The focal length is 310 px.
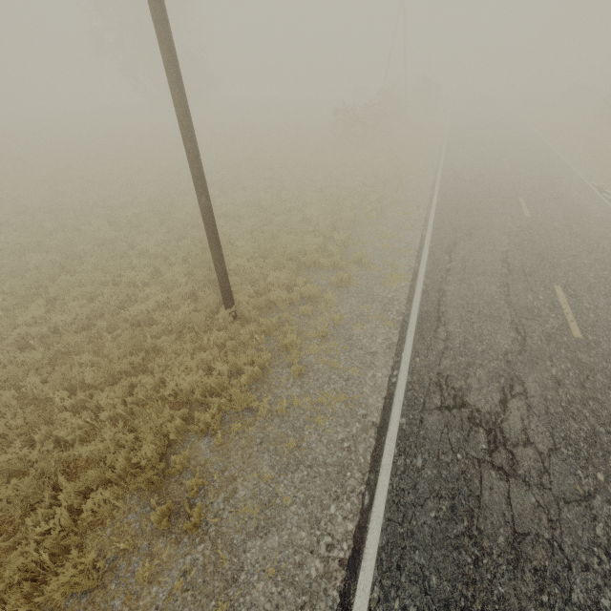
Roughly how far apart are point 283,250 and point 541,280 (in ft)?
26.5

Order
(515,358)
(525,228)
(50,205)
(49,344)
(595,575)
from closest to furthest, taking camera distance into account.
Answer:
1. (595,575)
2. (515,358)
3. (49,344)
4. (525,228)
5. (50,205)

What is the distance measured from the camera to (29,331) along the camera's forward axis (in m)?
7.77

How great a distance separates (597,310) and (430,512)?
23.6 ft

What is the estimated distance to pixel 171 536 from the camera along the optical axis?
454 cm

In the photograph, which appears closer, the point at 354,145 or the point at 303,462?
the point at 303,462

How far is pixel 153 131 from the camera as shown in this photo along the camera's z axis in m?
29.9

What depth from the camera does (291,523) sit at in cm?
463

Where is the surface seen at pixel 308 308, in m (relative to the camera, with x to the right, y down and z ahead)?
(0.09, 0.09, 8.23)

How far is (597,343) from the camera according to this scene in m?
6.97

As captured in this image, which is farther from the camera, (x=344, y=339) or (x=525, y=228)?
(x=525, y=228)

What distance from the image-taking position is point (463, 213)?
511 inches

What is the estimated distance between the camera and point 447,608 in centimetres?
373

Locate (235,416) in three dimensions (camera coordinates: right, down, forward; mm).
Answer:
(-1388, 2200, 6043)

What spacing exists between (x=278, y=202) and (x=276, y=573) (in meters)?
12.9

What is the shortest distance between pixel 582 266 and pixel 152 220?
15613mm

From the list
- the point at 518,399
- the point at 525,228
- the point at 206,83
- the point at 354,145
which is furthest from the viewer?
the point at 206,83

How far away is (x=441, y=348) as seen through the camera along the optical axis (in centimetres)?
704

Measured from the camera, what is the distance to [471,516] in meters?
4.45

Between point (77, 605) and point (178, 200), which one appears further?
point (178, 200)

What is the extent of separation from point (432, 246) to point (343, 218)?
397 cm

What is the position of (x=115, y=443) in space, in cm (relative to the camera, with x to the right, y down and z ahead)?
(-347, 251, 556)
